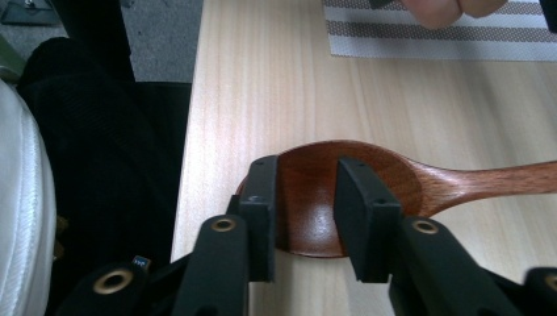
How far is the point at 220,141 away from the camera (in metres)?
0.13

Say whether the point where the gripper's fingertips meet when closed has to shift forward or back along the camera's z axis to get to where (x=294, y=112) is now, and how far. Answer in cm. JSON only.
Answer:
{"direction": "forward", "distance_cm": 2.3}

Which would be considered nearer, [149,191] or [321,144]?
[321,144]

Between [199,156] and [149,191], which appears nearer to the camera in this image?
[199,156]

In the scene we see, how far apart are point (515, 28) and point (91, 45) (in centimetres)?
38.2

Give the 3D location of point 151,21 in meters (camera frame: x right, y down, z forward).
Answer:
(-0.423, -0.455, 0.950)

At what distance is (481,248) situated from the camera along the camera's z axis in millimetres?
115

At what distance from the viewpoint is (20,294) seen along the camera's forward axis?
0.13 m

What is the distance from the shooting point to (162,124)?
0.736 feet

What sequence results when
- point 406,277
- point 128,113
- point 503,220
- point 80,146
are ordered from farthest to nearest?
point 128,113 > point 80,146 > point 503,220 > point 406,277

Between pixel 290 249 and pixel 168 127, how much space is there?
0.17 meters

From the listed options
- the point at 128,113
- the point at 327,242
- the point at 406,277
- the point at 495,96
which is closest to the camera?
the point at 406,277

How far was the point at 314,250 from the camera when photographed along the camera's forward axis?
9.5cm

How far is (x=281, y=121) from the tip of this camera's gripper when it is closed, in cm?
3.1

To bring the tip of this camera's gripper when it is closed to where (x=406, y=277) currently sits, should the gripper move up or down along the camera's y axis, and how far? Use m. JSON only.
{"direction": "down", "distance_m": 0.019}

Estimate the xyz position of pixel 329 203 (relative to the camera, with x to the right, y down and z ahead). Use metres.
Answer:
(0.017, 0.015, 0.095)

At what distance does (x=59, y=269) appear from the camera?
15.8 cm

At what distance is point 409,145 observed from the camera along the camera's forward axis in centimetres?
13.2

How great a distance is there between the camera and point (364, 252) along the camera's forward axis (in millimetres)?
70

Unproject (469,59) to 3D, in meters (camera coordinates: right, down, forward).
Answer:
(0.106, -0.054, 0.157)

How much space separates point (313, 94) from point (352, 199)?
0.08 metres

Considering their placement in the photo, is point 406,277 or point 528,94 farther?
point 528,94

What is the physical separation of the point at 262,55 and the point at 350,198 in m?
0.10

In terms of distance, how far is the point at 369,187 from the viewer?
0.07 metres

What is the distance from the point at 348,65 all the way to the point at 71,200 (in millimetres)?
176

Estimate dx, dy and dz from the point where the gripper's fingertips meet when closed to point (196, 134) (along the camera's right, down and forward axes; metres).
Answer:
(-0.045, -0.017, 0.014)

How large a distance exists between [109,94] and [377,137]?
0.18m
